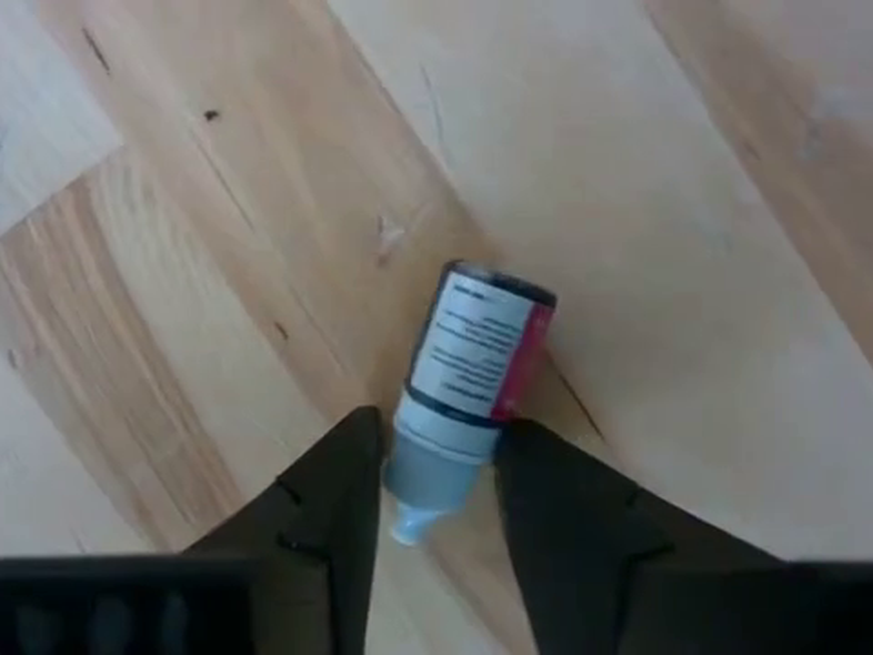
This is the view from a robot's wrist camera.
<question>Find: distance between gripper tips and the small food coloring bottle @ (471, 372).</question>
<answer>25 millimeters</answer>
